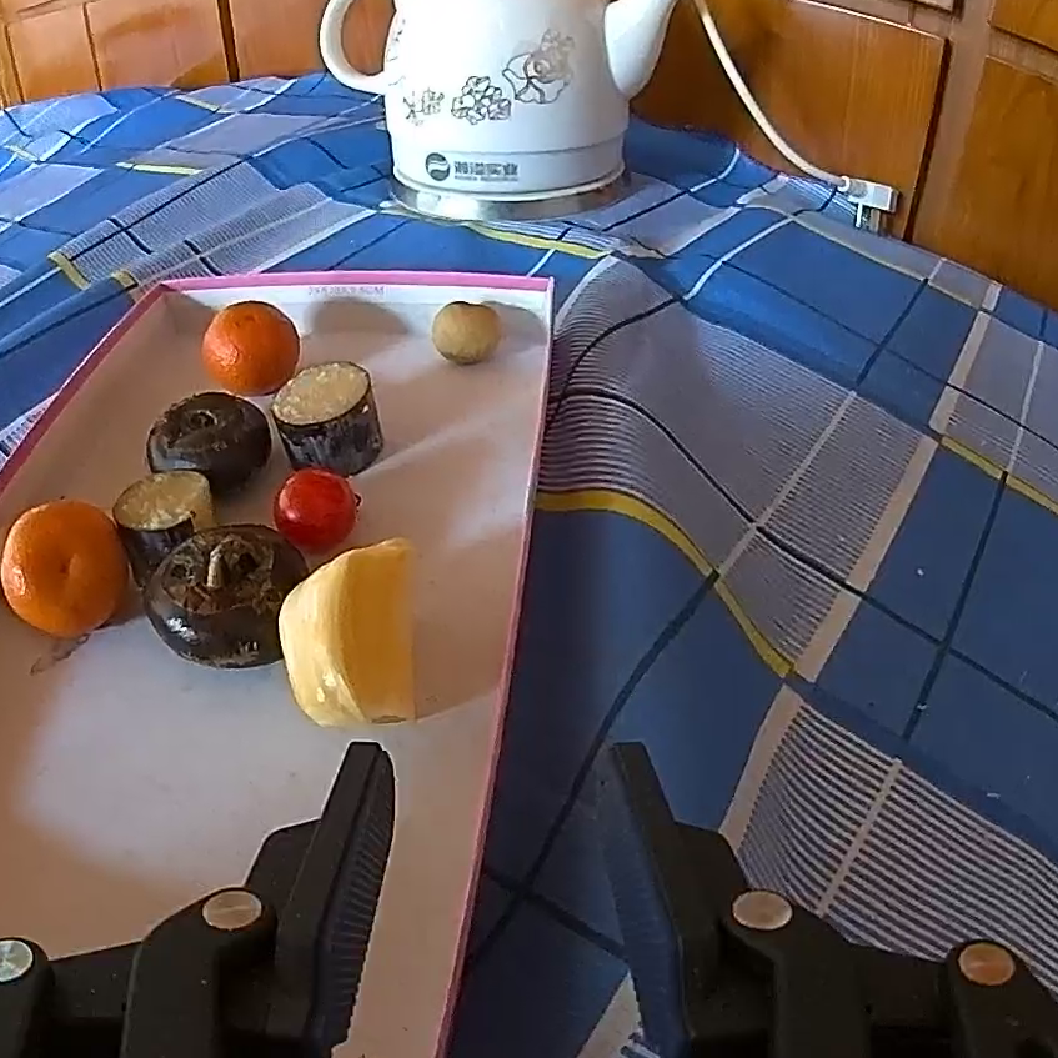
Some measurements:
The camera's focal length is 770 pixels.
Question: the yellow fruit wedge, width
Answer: 3.3 centimeters

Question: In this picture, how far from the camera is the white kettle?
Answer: 35.5 centimeters

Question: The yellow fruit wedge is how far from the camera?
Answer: 18.1 centimeters

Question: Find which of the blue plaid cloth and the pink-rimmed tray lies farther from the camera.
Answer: The blue plaid cloth

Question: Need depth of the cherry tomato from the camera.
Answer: 22.8 centimeters

